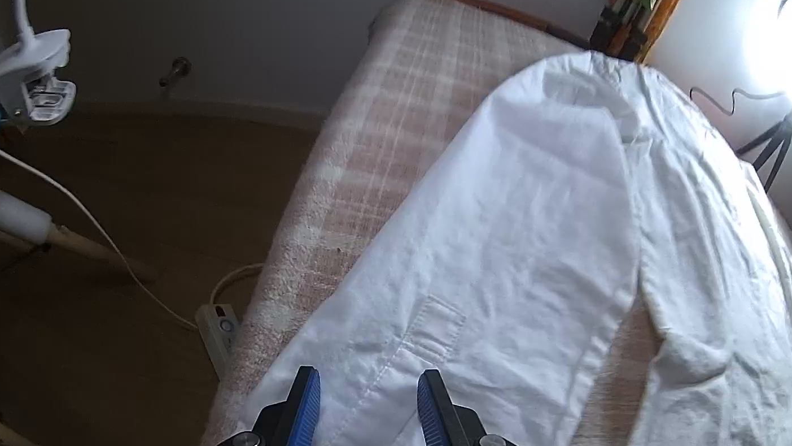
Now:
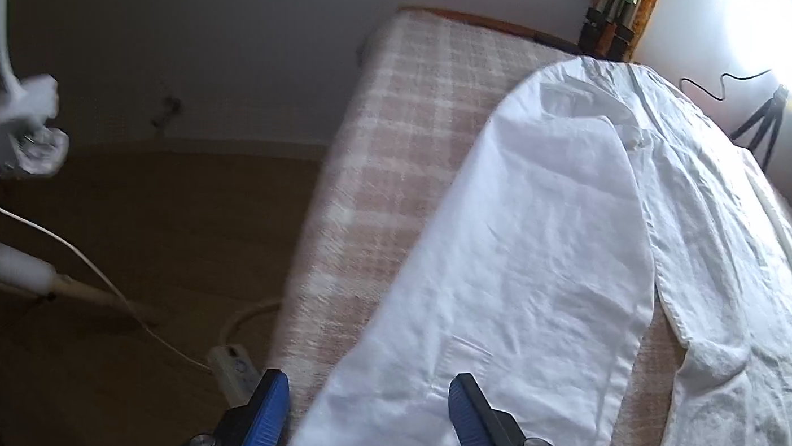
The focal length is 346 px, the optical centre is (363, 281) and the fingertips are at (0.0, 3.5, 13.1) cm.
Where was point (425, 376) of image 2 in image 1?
[398, 331]
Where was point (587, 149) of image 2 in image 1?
[582, 136]
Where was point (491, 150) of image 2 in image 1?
[486, 126]
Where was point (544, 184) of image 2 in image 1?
[536, 163]
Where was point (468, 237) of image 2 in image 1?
[453, 204]
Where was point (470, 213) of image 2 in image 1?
[457, 182]
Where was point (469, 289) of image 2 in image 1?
[449, 252]
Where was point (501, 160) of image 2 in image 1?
[495, 137]
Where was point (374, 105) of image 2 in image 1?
[377, 75]
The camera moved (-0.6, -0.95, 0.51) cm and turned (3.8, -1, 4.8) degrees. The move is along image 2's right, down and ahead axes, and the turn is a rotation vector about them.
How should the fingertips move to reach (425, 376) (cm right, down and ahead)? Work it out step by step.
In image 1: (398, 331)
Lens distortion: too large to triangulate
Estimated depth ≈ 12.4 cm
Right of the camera = (x - centre x) × depth / focal length = (425 - 363) × 12.4 / 346 = 2.2 cm
Down from the camera = (y - centre y) × depth / focal length = (376 - 281) × 12.4 / 346 = 3.4 cm
Offset = (right, down, depth) - fingertips = (2.2, 3.4, 12.4) - (0.0, 3.5, 13.1) = (2.2, -0.1, -0.7) cm
If I closed now, would that point be between the fingertips? maybe
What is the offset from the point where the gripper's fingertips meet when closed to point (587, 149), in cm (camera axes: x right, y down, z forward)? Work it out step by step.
In image 1: (582, 136)
Lens distortion: too large to triangulate
Estimated depth ≈ 16.9 cm
Right of the camera ≈ 13.8 cm
Down from the camera ≈ -8.1 cm
Offset = (right, down, depth) - fingertips = (13.8, -8.1, 16.9) - (0.0, 3.5, 13.1) = (13.8, -11.6, 3.8) cm
If I closed now, would that point be between the fingertips? no
